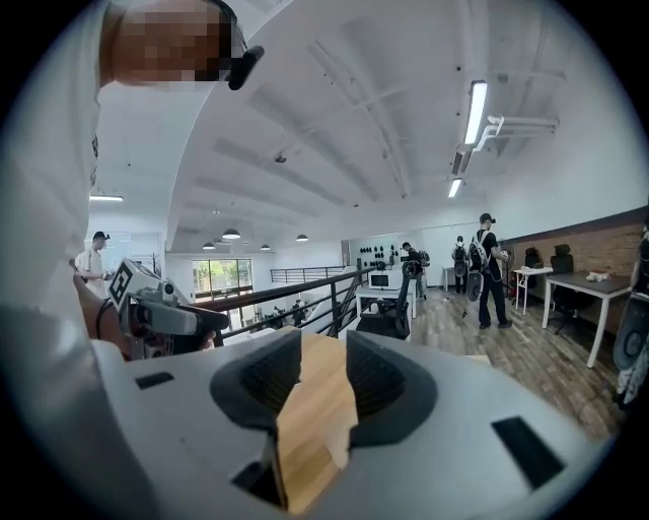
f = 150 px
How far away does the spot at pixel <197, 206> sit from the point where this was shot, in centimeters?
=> Approximately 399.4 centimeters.
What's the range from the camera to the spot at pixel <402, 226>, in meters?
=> Approximately 5.247 meters.
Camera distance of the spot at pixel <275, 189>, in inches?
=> Approximately 169.5 inches.
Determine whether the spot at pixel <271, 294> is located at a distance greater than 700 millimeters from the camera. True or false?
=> True.
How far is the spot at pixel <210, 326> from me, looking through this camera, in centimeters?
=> Approximately 16.4 centimeters.
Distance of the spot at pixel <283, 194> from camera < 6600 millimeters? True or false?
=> True.
